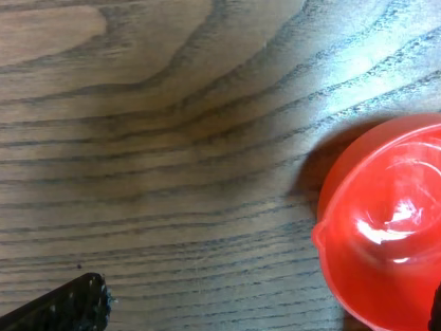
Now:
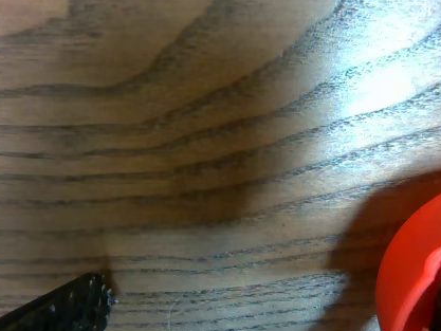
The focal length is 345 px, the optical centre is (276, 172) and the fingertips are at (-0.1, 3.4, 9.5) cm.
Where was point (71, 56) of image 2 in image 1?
[110, 62]
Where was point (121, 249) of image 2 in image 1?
[155, 209]
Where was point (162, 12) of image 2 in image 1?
[174, 23]
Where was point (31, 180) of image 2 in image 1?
[85, 160]
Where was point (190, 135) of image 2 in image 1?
[202, 114]
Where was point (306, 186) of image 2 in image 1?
[294, 147]
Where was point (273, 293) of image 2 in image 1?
[277, 237]
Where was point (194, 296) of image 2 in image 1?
[214, 244]
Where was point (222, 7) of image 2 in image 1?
[218, 15]
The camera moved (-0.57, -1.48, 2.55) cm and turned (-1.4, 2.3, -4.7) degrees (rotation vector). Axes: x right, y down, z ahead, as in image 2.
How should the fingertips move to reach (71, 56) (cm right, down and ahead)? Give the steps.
Match in image 1: (110, 62)
Lens distortion: small
Without the rotation = (110, 62) rotated by (1.4, -2.3, 4.7) degrees = (101, 36)
Disparity in x = 101 - 71 = 30 px
Pixels from centre = 101 - 276 = -175 px
Depth = (focal length * move right - pixels from centre * move ahead) / disparity = (345 * (-0.57) - (-175) * 2.55) / 30 = (-196.65 - (-446.25)) / 30 = 249.6 / 30 = 8.3 cm
Right of the camera = (x - centre x) * depth / focal length = (71 - 276) * 8.3 / 345 = -4.9 cm
Down from the camera = (y - centre y) * depth / focal length = (56 - 172) * 8.3 / 345 = -2.8 cm
From the fingertips = (right, down, depth) - fingertips = (-4.9, -2.8, 8.3) - (-0.1, 3.4, 9.5) = (-4.8, -6.2, -1.2) cm
Between the fingers? no
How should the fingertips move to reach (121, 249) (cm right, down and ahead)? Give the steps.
Match in image 1: (155, 209)
Lens distortion: small
Without the rotation = (155, 209) rotated by (1.4, -2.3, 4.7) degrees = (137, 190)
Disparity in y = 190 - 249 = -59 px
Pixels from centre = 190 - 172 = 18 px
Depth = (focal length * move down - pixels from centre * move ahead) / disparity = (345 * (-1.48) - 18 * 2.55) / (-59) = (-510.6 - 45.9) / (-59) = -556.5 / (-59) = 9.4 cm
Right of the camera = (x - centre x) * depth / focal length = (121 - 276) * 9.4 / 345 = -4.2 cm
Down from the camera = (y - centre y) * depth / focal length = (249 - 172) * 9.4 / 345 = 2.1 cm
From the fingertips = (right, down, depth) - fingertips = (-4.2, 2.1, 9.4) - (-0.1, 3.4, 9.5) = (-4.1, -1.3, -0.1) cm
Between the fingers? maybe
